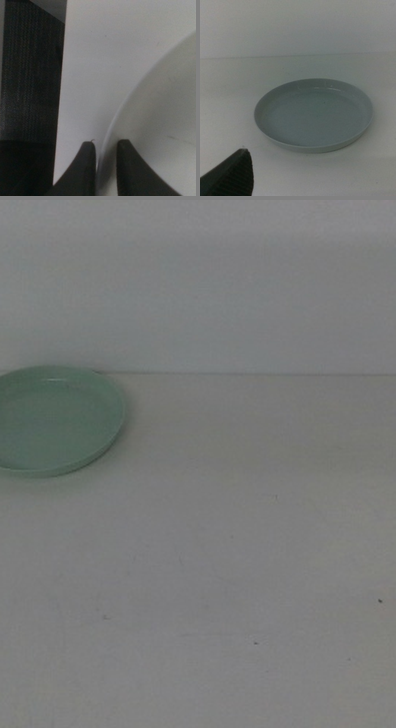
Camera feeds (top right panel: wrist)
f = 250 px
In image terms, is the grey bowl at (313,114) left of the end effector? Yes
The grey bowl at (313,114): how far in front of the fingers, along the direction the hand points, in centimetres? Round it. 27 centimetres
